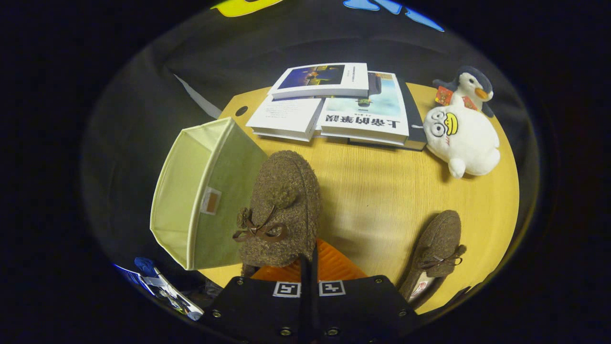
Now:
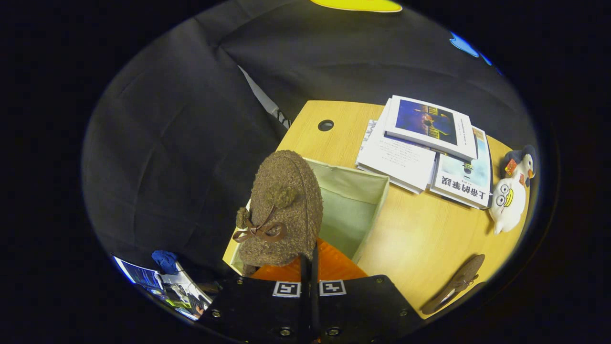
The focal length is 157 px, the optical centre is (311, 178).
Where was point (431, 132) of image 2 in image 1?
[311, 82]
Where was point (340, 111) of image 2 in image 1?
[254, 97]
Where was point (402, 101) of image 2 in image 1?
[293, 70]
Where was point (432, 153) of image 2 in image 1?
[317, 99]
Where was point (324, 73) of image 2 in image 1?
[240, 69]
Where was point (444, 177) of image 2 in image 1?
[328, 115]
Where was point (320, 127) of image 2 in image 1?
[237, 113]
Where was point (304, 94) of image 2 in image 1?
[230, 91]
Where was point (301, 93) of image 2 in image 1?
[227, 91]
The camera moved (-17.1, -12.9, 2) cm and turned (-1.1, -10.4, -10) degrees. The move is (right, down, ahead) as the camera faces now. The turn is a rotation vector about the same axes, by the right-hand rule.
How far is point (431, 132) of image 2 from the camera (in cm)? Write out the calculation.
Match in image 1: (311, 82)
Lens distortion: too large to triangulate
Depth ≈ 26.6 cm
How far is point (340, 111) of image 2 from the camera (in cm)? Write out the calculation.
Match in image 1: (254, 97)
Lens distortion: too large to triangulate
Depth ≈ 53.7 cm
